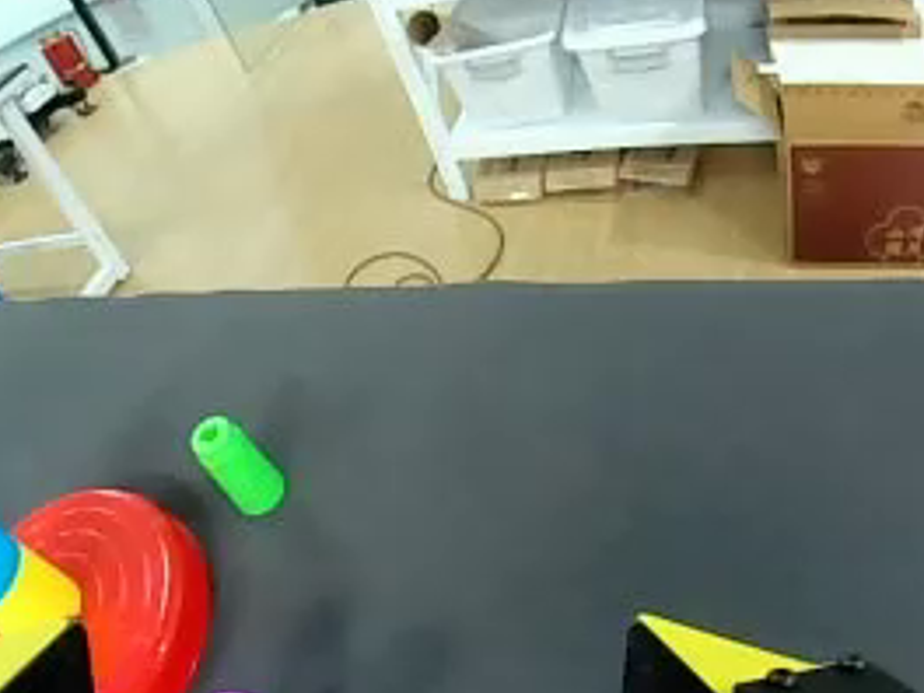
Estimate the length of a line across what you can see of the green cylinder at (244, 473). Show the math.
True size ~ 5.9 cm
Endpoints: (199, 422), (276, 509)
Size in the image = sqrt((276 - 199)**2 + (509 - 422)**2) = 116 px
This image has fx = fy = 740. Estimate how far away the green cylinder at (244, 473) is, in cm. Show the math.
Distance from the camera = focal length * true size / size in the image = 740 * 5.9 / 116 = 37.6 cm
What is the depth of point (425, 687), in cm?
28.6
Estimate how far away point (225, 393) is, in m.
0.456
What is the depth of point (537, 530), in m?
0.317
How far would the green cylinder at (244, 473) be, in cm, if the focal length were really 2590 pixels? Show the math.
Distance from the camera = focal length * true size / size in the image = 2590 * 5.9 / 116 = 131.7 cm
